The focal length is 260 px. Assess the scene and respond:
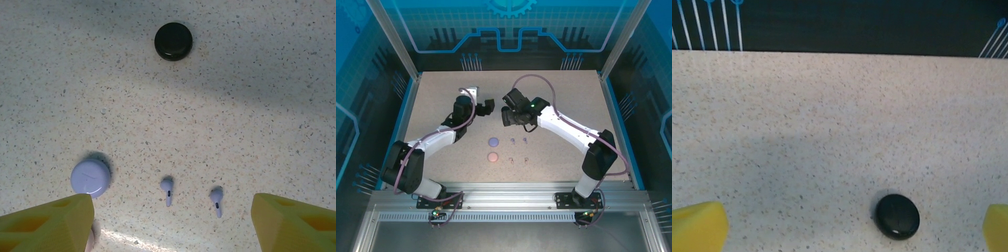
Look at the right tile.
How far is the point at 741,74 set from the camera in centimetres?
39.5

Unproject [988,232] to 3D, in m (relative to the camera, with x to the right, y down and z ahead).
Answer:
(0.051, 0.037, 0.087)

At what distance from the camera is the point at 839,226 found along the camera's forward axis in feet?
0.900

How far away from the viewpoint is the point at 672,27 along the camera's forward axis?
1.259 ft

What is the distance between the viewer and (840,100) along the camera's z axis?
0.400 meters

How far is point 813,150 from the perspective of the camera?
33.1cm

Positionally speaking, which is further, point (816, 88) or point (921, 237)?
point (816, 88)

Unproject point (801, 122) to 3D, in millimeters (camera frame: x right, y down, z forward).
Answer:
(-52, -5, 357)

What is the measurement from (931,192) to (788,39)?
1.067 feet

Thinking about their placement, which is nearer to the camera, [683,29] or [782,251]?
[782,251]

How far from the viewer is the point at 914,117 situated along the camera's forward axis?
40.6 centimetres

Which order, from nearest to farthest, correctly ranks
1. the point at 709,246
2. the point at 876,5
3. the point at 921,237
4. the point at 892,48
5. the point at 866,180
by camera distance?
the point at 709,246
the point at 921,237
the point at 866,180
the point at 876,5
the point at 892,48

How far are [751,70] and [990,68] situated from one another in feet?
1.615

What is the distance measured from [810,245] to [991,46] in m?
0.558

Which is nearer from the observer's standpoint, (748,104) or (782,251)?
(782,251)

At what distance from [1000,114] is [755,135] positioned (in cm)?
41.3

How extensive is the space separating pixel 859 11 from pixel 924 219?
1.090ft

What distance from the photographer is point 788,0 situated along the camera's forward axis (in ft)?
1.290

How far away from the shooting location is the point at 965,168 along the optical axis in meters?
0.357

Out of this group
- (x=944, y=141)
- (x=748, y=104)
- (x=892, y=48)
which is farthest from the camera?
(x=892, y=48)

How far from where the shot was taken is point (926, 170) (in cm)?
34.3

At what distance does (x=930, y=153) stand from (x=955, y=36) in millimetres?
288

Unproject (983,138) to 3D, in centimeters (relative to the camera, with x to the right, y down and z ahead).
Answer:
(22.7, 2.0, 40.5)
